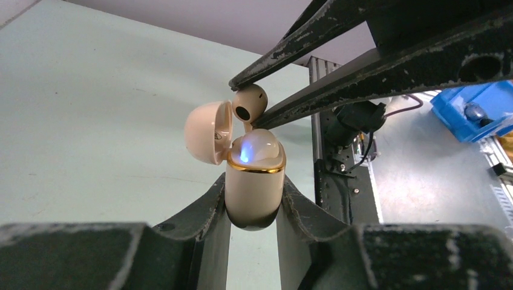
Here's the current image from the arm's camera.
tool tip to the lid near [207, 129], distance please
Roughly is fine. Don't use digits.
Three inches

